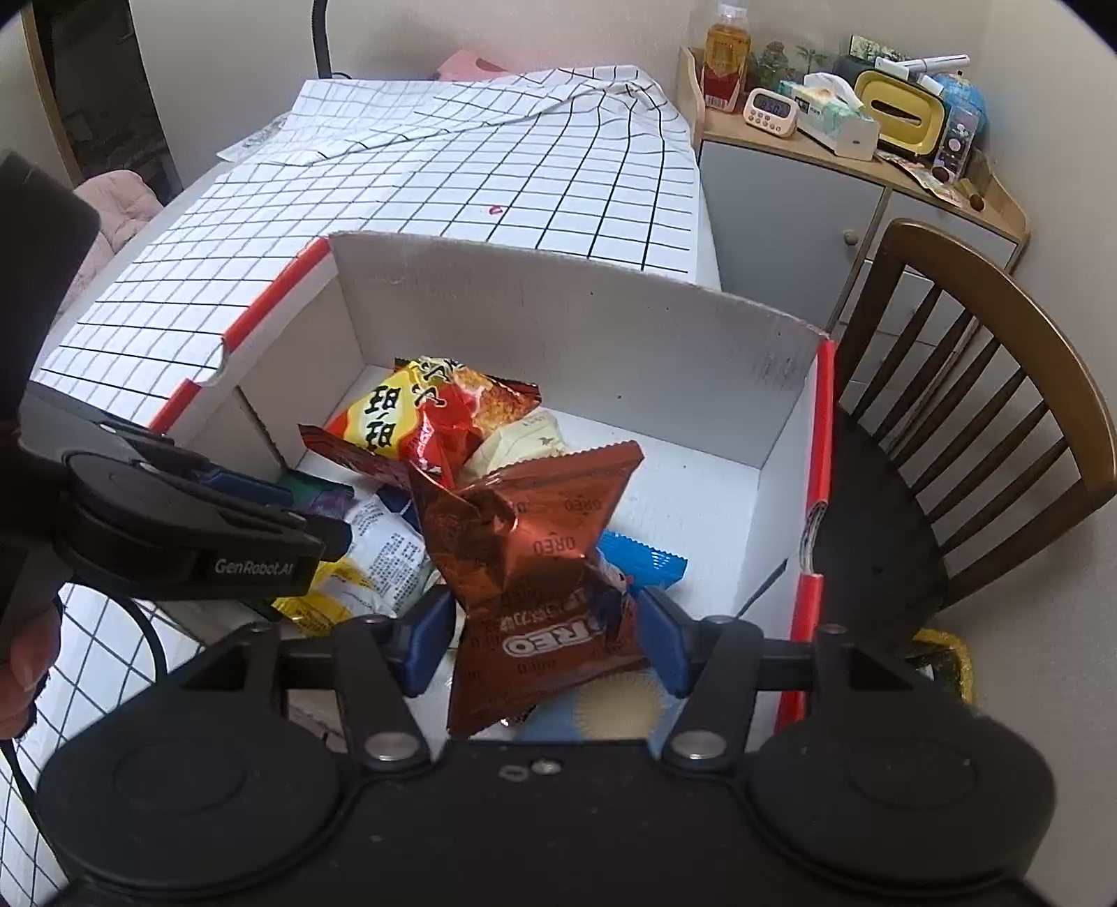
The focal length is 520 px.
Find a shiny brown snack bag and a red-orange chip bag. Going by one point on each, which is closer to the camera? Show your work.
Shiny brown snack bag: at (509, 540), depth ≈ 12.7 cm
Red-orange chip bag: at (432, 411), depth ≈ 23.9 cm
Compare the depths: 12.7 < 23.9
Answer: shiny brown snack bag
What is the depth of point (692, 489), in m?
0.290
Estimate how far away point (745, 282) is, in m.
0.754
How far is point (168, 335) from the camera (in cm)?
38.8
